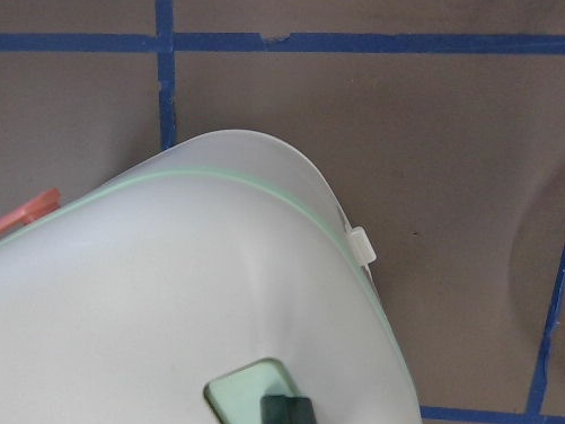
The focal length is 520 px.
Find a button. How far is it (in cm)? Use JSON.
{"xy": [236, 398], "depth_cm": 15.1}
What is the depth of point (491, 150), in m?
0.298
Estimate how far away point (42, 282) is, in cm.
15.1
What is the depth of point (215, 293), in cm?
14.5
